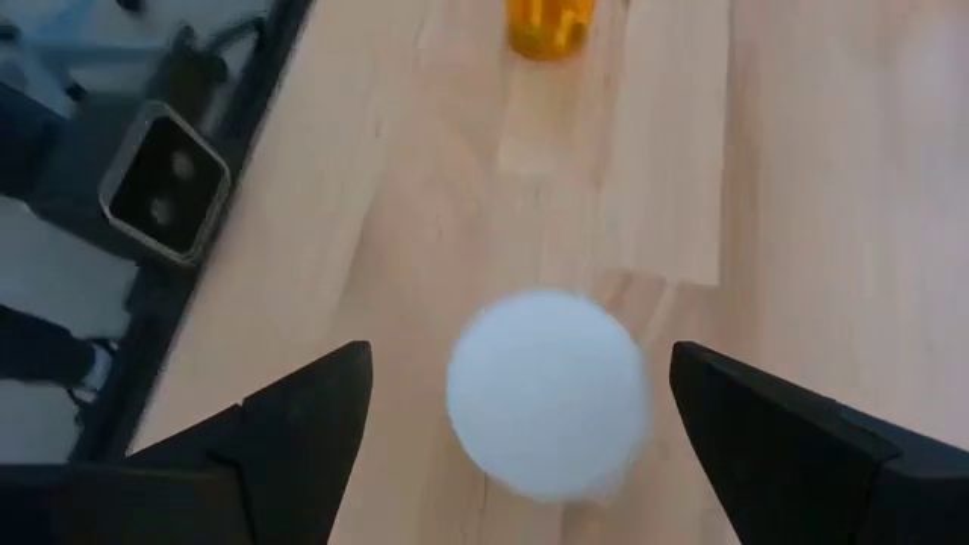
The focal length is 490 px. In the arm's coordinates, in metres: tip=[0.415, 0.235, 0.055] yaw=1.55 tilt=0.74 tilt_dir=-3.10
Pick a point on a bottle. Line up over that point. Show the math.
Bottle: at (548, 389)
Spot straight below the gripper: (526, 358)
Gap right in the picture ≈ 0.005 m
Gap up in the picture ≈ -0.007 m
Picture right, in the arm's axes = (cos(yaw), sin(yaw)) = (cos(1.55), sin(1.55)) = (0.021, 1.000)
Picture up, in the arm's axes = (-sin(yaw), cos(yaw)) = (-1.000, 0.021)
Move = gap right · picture right + gap up · picture up = 0.005 · (0.021, 1.000) + (-0.007) · (-1.000, 0.021) = (0.007, 0.005) m
Target = tip + move = (0.415, 0.235) + (0.007, 0.005) = (0.422, 0.240) m
Distance to move = √(0.007² + 0.005²) = 0.009 m
Lined up already (within 0.02 m)? 0.009 < 0.02, so yes
